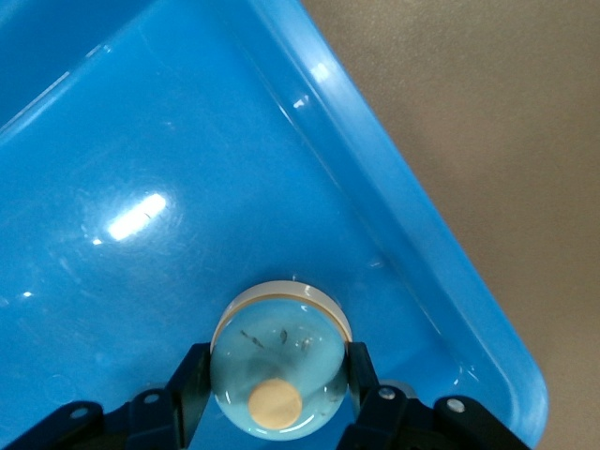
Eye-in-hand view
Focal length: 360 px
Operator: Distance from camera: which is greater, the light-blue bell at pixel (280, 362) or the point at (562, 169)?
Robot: point at (562, 169)
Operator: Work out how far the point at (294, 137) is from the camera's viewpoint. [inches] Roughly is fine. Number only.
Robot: 6
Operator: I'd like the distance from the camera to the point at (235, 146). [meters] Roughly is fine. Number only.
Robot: 0.15
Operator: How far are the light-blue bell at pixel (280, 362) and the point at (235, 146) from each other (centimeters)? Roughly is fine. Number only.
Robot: 9
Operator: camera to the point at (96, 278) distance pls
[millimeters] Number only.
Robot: 168
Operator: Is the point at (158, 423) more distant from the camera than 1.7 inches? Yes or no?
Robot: yes
